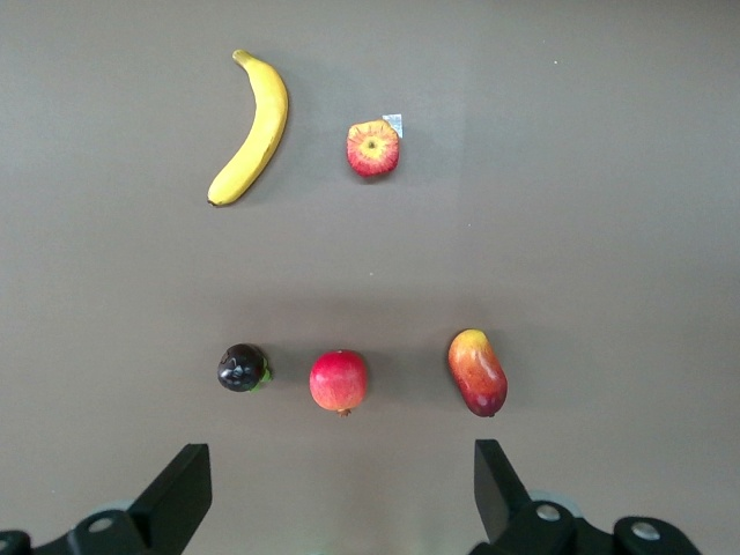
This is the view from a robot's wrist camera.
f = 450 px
Input: is the apple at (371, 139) left or right of the banana in this picture?
a. left
b. right
Output: b.
Input: Is the apple over 10 cm wide?
a. Yes
b. No
Output: b.
